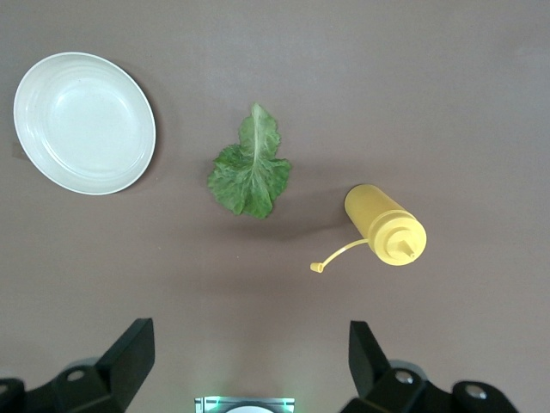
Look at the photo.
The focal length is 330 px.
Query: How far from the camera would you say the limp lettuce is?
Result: Approximately 50.4 cm
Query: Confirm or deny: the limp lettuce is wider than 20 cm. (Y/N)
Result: N
